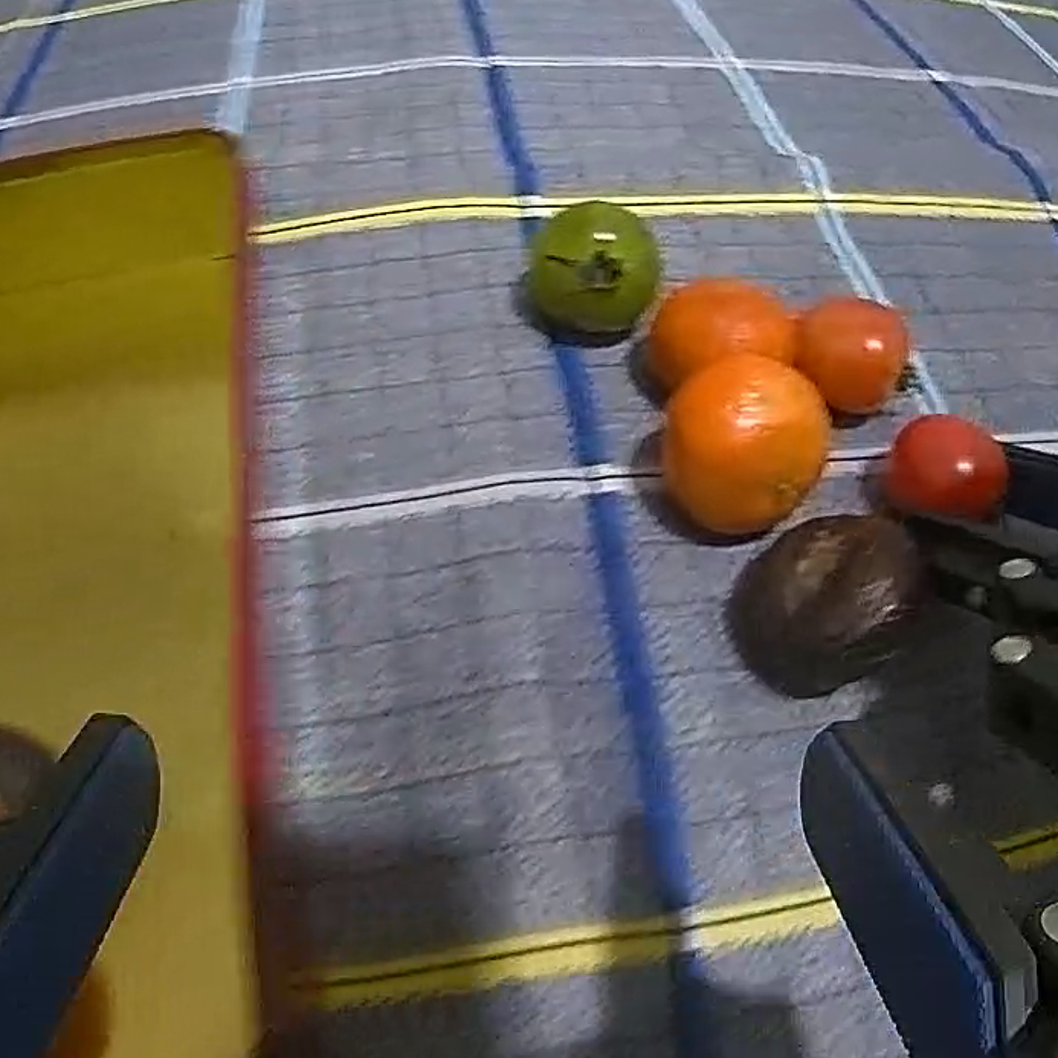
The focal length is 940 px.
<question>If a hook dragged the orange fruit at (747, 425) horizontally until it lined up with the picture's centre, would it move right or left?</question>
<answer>Left</answer>
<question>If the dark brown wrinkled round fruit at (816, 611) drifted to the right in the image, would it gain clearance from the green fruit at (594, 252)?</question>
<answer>Yes</answer>
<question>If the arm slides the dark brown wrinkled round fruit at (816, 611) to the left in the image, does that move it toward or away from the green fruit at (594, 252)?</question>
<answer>Toward</answer>
